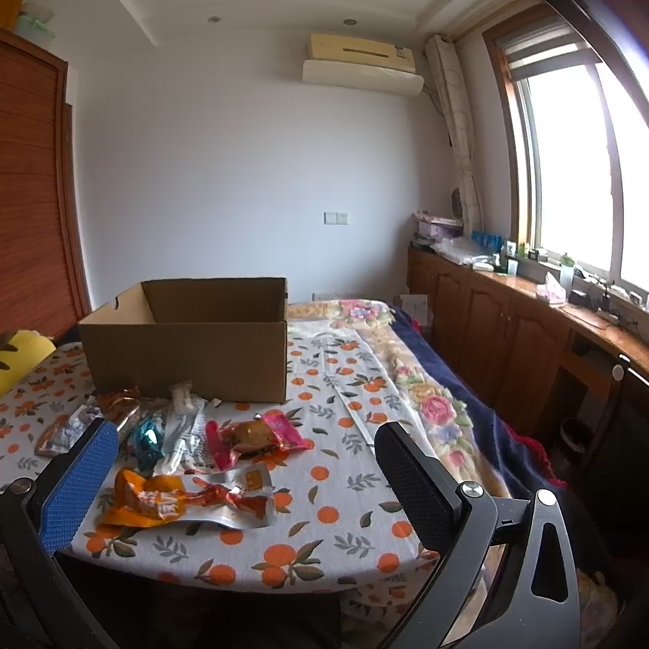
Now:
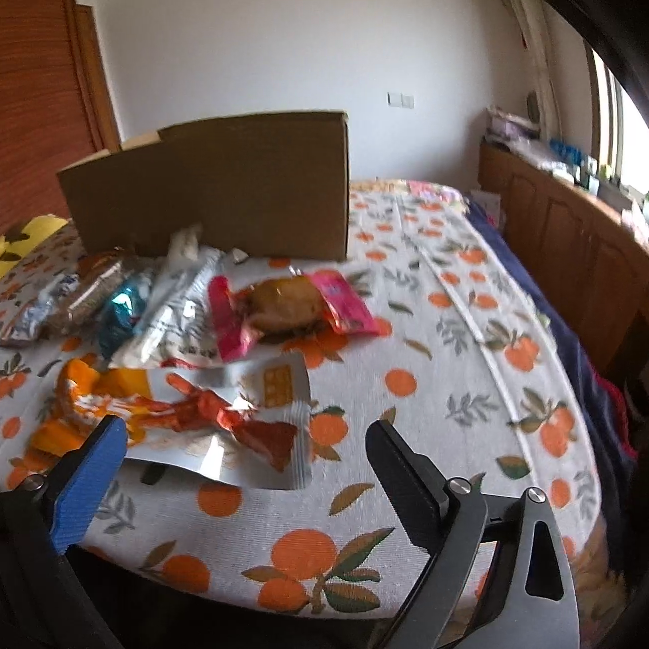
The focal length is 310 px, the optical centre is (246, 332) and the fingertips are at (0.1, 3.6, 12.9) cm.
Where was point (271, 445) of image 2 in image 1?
[254, 507]
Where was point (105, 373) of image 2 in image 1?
[150, 478]
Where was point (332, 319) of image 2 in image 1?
[279, 443]
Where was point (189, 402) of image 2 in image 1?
[209, 491]
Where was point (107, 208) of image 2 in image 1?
[119, 360]
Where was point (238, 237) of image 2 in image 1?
[213, 388]
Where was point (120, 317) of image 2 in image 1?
[151, 445]
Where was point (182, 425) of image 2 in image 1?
[207, 502]
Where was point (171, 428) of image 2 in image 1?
[201, 504]
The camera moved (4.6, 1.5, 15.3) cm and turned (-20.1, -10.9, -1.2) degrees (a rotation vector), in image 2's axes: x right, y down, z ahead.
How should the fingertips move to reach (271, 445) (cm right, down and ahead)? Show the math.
In image 1: (254, 507)
Lens distortion: too large to triangulate
Depth by eye ≈ 13.5 cm
Right of the camera ≈ 1.1 cm
Down from the camera ≈ 5.2 cm
From the fingertips = (right, down, depth) − fingertips = (1.1, 5.2, 13.5) − (0.1, 3.6, 12.9) = (1.0, 1.6, 0.6) cm
Between the fingers? maybe
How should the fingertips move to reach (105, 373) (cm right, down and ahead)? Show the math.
In image 1: (150, 478)
Lens distortion: significant, but it mostly cancels in the depth
Without the rotation = (150, 478) rotated by (20.1, 10.9, 1.2) degrees = (216, 355)
Disparity in x = 216 − 105 = 111 px
Pixels from centre = 216 − 246 = -30 px
Depth = (focal length × move right − pixels from centre × move ahead) / disparity = (310 × 4.6 − (-30) × 15.3) / 111 = (1426 − (-459)) / 111 = 1885 / 111 = 17.0 cm
Right of the camera ≈ -8.4 cm
Down from the camera ≈ 2.5 cm
From the fingertips = (right, down, depth) − fingertips = (-8.4, 2.5, 17.0) − (0.1, 3.6, 12.9) = (-8.5, -1.1, 4.1) cm
Between the fingers? no
